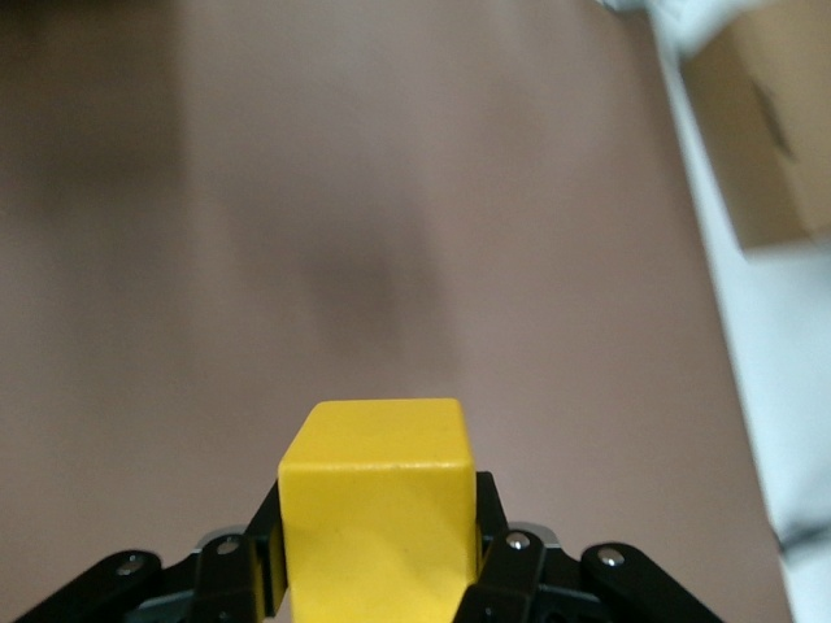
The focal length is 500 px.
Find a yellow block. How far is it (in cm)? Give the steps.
Location: (377, 474)
Edges: (283, 513), (475, 509)
Size in pixels = sqrt((475 - 283)**2 + (513 - 509)**2) = 192 px
Actual size ~ 4.8 cm
Depth = focal length * actual size / size in pixels = 500 * 4.8 / 192 = 12.5 cm
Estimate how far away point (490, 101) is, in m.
0.38
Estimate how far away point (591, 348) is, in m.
0.37
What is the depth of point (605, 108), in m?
0.38
